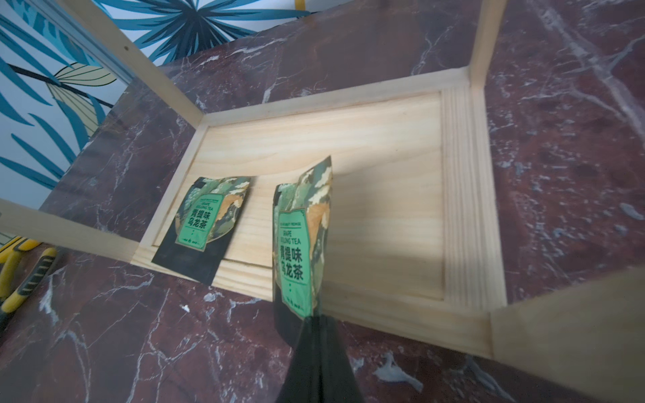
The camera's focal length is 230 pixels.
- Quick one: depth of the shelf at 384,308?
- 12.9 cm
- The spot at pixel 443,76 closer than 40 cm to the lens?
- yes
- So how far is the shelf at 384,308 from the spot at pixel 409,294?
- 1.6 cm
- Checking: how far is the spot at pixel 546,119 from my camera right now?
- 16.1 cm
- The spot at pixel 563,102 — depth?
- 16.2 cm
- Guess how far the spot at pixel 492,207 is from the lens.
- 13.3 cm
